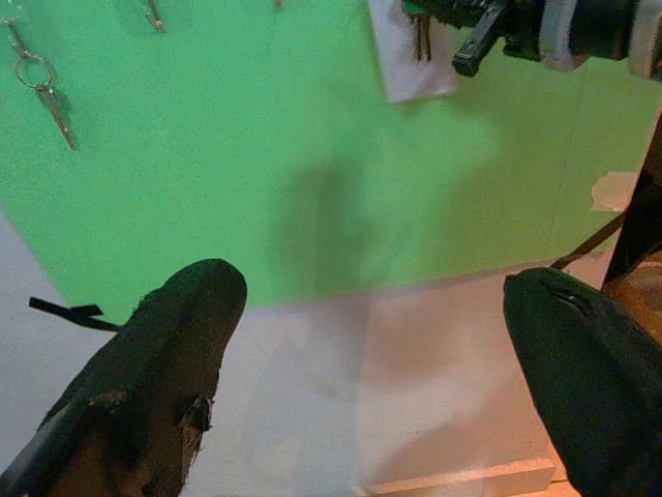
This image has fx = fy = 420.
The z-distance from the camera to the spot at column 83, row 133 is 321 mm.
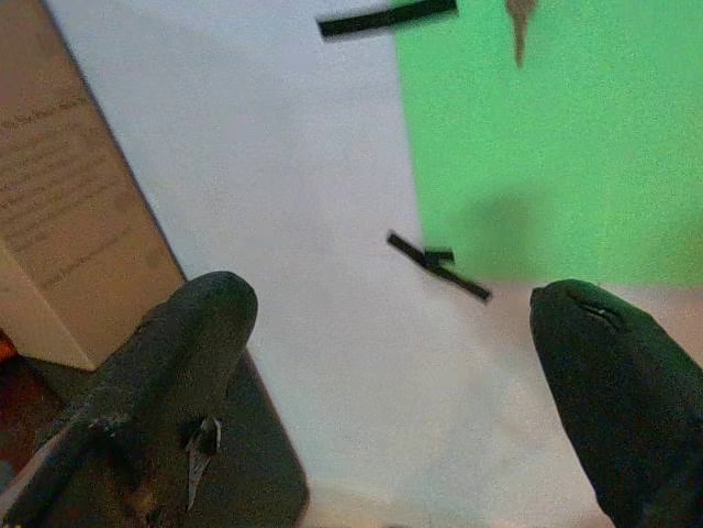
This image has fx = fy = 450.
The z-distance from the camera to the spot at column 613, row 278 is 400 mm.
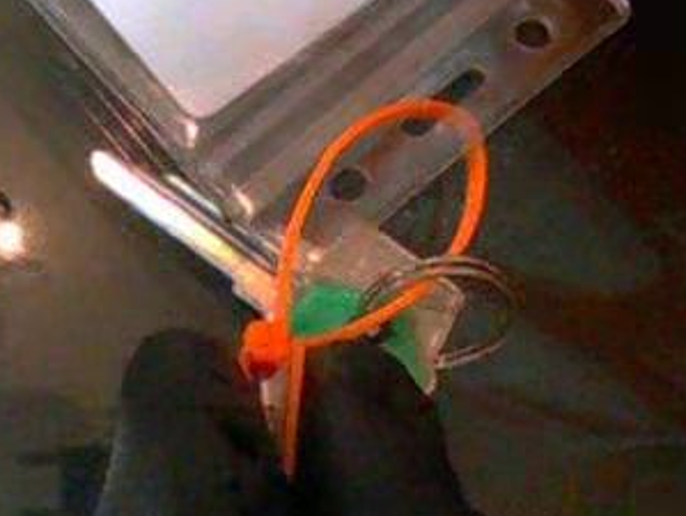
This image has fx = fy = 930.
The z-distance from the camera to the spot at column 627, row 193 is 129 mm.
